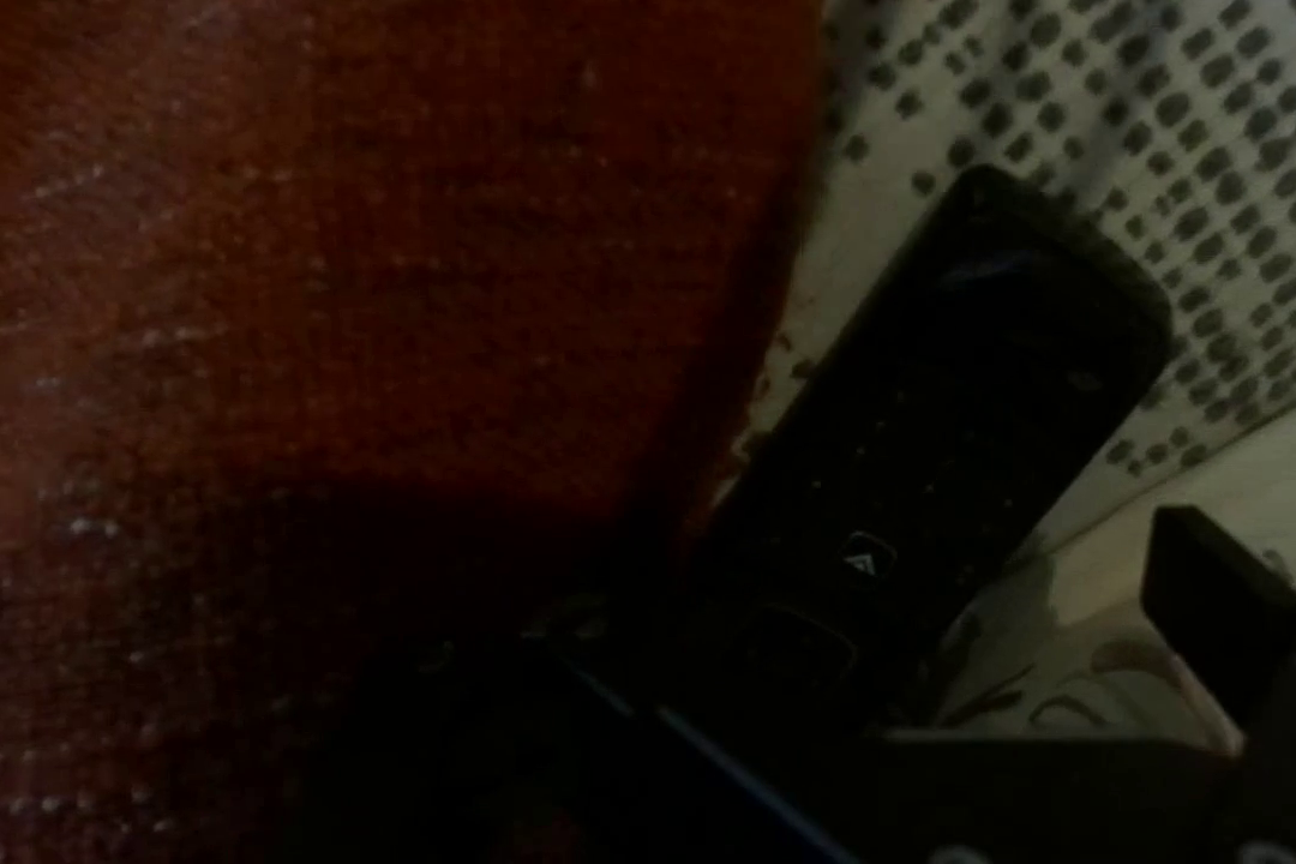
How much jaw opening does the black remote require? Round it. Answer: Approximately 2 in.
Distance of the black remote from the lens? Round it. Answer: The black remote sits about 6 in away.
